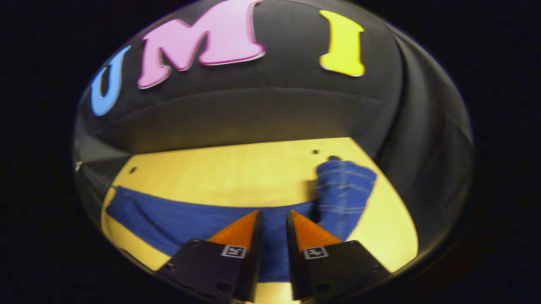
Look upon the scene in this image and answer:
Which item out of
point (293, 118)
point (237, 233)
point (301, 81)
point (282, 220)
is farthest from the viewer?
point (293, 118)

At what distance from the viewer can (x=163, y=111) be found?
1.041 feet

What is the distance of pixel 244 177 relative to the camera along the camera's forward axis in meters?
0.373

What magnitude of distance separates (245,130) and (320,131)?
276mm

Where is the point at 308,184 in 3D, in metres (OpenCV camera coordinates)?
(0.097, 0.088, 0.340)

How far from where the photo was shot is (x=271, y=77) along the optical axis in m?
0.304

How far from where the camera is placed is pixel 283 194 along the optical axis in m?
0.320

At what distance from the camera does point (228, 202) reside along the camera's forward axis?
0.305 m

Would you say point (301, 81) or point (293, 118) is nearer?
point (301, 81)

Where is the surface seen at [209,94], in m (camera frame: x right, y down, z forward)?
(-0.173, -0.194, 0.317)

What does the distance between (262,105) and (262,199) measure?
29.5 centimetres

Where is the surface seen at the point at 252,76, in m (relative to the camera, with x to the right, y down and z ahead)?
(-0.048, -0.233, 0.297)

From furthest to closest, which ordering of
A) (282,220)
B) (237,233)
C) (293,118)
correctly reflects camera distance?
(293,118)
(282,220)
(237,233)

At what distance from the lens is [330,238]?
0.077 metres

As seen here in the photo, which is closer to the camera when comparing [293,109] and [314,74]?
[314,74]

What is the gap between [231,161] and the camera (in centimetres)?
43.0

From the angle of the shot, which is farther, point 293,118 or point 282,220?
point 293,118

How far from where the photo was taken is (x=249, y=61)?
26.1 centimetres

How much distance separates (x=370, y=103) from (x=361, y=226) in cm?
47.5

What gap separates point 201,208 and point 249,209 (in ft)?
0.384

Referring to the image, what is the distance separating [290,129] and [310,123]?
0.077 meters

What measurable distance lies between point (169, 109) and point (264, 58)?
332 millimetres

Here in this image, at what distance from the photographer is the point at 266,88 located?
32.9cm
